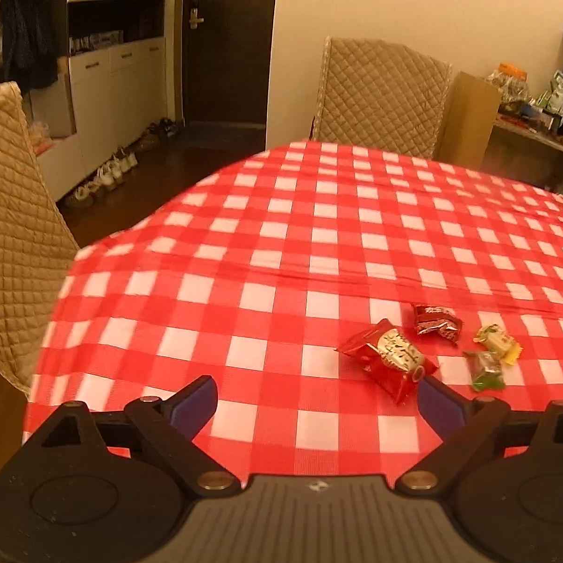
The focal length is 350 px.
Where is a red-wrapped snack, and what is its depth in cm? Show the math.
Location: (385, 353)
Opposite edges: (370, 376), (405, 338)
Apparent size = √((405 − 370)² + (376 − 338)²) = 52 px
True size ≈ 3.7 cm
Distance from the camera = focal length × true size / apparent size = 350 × 3.7 / 52 = 24.9 cm
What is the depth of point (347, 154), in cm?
55.9
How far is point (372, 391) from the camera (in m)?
0.243
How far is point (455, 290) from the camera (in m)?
0.332
